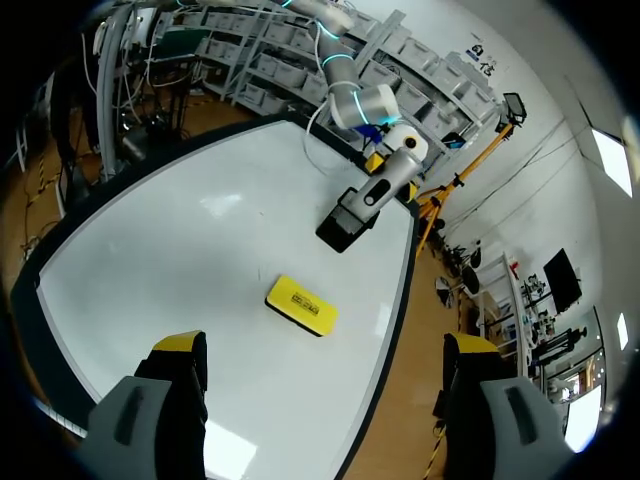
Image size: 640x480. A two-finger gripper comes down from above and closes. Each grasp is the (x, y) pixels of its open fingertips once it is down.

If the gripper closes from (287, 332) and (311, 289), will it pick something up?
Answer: Yes

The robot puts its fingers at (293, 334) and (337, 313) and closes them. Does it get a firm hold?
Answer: Yes

